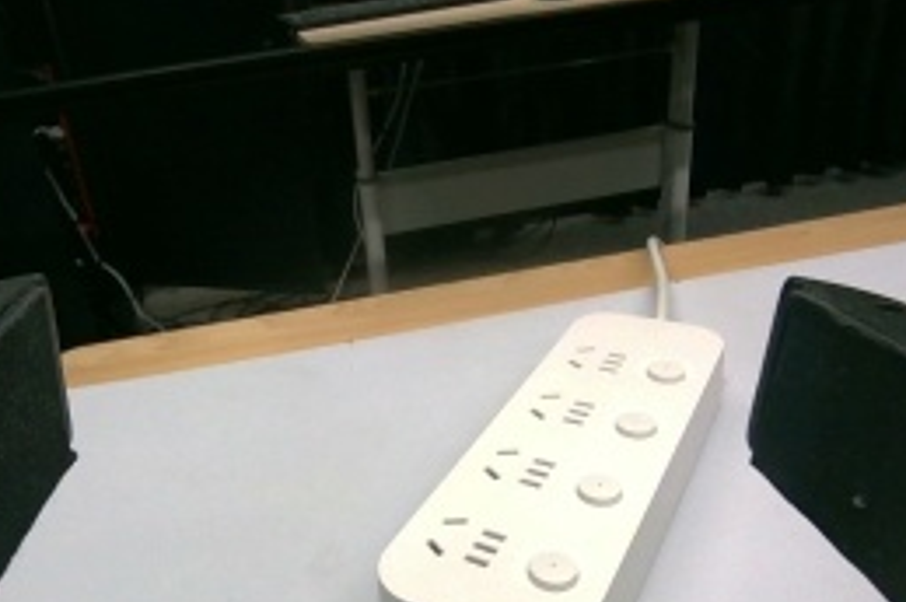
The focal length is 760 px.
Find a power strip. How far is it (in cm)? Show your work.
Location: (564, 502)
Endpoints: (486, 431), (647, 565)
Size in the image = sqrt((647 - 486)**2 + (565 - 431)**2) = 209 px
True size ~ 7.5 cm
Depth = focal length * true size / size in the image = 760 * 7.5 / 209 = 27.3 cm
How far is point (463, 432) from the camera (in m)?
0.35
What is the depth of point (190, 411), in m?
0.40
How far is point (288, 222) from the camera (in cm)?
204.1
